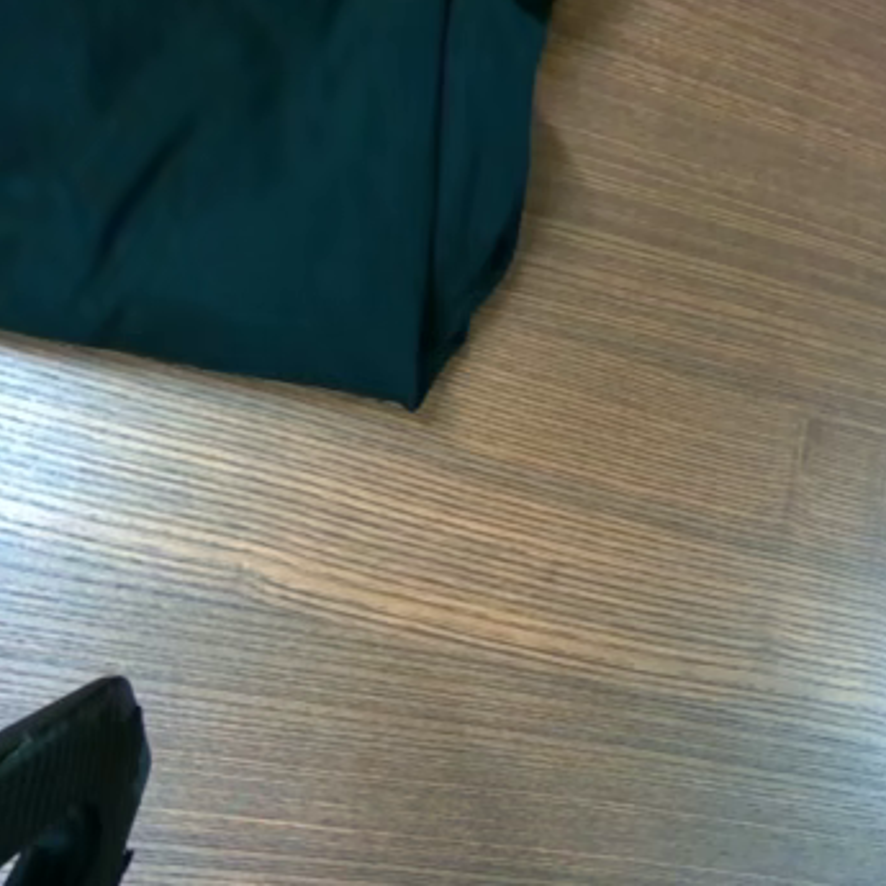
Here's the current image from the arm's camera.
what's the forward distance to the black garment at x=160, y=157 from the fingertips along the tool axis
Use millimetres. approximately 143 mm
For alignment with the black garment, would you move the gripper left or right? left
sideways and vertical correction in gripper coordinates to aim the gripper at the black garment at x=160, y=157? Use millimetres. left 97 mm and up 42 mm
